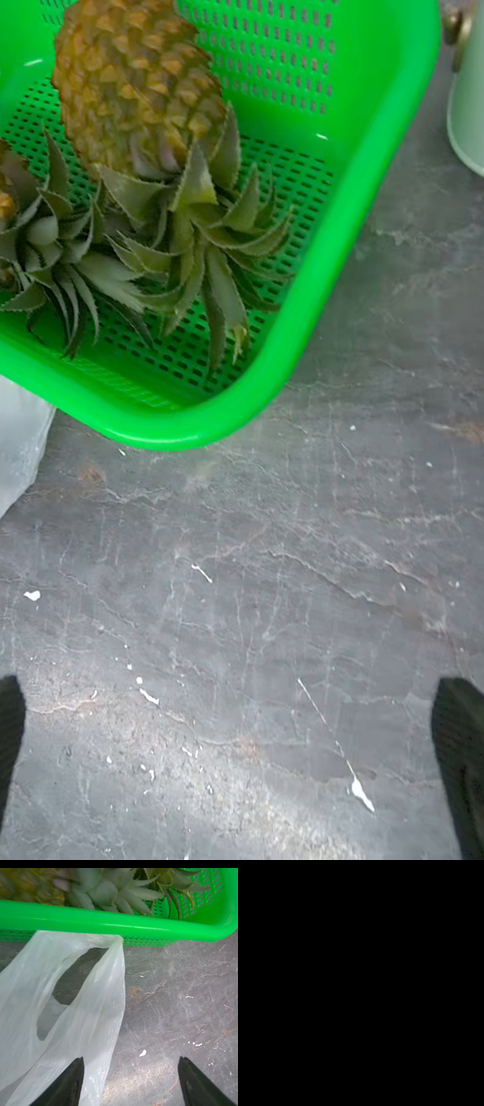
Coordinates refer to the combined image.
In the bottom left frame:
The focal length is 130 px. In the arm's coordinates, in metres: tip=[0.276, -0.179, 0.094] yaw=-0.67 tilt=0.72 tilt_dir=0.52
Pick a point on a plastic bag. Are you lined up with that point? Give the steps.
Plastic bag: pixel (24, 1012)
Where the gripper would land if lowered straight down: (111, 1042)
Gap right in the picture: about -0.086 m
Gap up in the picture: about 0.034 m
Picture right, in the arm's axes = (cos(yaw), sin(yaw)) = (cos(-0.67), sin(-0.67)) = (0.784, -0.621)
Picture up, in the arm's axes = (-sin(yaw), cos(yaw)) = (0.621, 0.784)
Move = gap right * picture right + gap up * picture up = -0.086 * (0.784, -0.621) + 0.034 * (0.621, 0.784) = (-0.046, 0.080) m
New position = tip + move = (0.276, -0.179) + (-0.046, 0.080) = (0.230, -0.099) m
Distance to move = sqrt((-0.046)^2 + 0.080^2) = 0.092 m
Lined up (within 0.02 m)? 0.092 >= 0.02, so no
